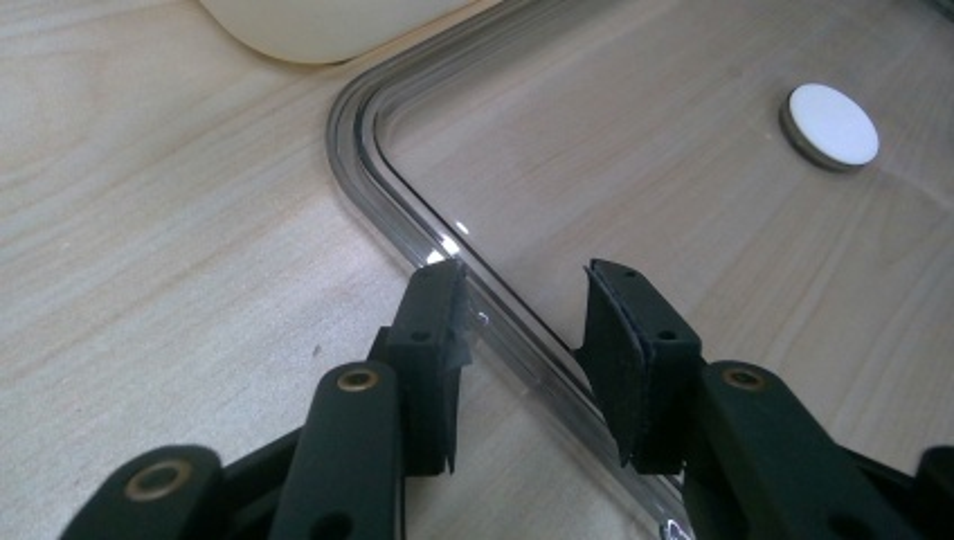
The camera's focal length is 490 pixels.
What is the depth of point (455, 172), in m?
0.132
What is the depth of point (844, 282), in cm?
15.1
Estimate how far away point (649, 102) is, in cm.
16.2
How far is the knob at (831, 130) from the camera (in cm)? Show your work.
Actual span ~ 3.6 cm
Endpoints: (791, 90), (866, 165)
Apparent span = sqrt((866 - 791)**2 + (165 - 90)**2) = 106 px
Distance = focal length * actual span / apparent span = 490 * 3.6 / 106 = 16.6 cm
